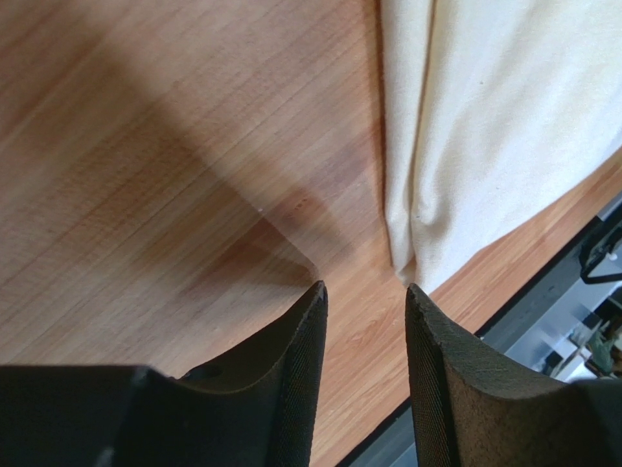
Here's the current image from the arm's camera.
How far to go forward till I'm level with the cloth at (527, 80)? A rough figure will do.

Around 5 cm.

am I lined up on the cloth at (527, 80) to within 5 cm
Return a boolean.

False

